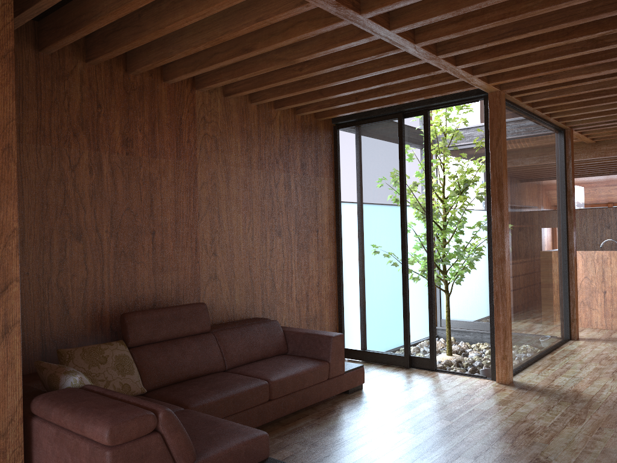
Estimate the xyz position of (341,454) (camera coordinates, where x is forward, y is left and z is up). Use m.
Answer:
(2.91, -0.13, -1.20)

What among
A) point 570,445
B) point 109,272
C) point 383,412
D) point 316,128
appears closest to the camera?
point 570,445

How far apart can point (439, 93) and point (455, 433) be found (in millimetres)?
2528

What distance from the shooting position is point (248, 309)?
4.29m

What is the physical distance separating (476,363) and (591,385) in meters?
1.31

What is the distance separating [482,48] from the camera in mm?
3428

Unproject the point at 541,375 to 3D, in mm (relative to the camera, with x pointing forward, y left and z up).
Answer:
(4414, -1852, -1162)

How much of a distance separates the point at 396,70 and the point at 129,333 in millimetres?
2525

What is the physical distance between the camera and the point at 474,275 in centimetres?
652

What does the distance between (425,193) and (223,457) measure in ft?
10.1

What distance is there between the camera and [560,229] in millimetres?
5682

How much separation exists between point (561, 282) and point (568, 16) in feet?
11.5

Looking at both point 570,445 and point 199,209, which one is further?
point 199,209

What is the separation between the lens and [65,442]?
6.65 ft

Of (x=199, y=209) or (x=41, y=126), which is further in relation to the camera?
(x=199, y=209)

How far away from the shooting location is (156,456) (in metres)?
1.99

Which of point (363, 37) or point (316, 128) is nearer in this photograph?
point (363, 37)

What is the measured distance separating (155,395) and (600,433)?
2594 mm

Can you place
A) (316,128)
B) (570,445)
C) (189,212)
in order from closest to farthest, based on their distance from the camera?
1. (570,445)
2. (189,212)
3. (316,128)

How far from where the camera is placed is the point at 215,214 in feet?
13.3

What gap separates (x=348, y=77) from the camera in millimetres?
3751

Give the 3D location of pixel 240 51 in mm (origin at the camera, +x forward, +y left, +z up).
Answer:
(3224, 466, 1104)

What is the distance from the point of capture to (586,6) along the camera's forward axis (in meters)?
2.79
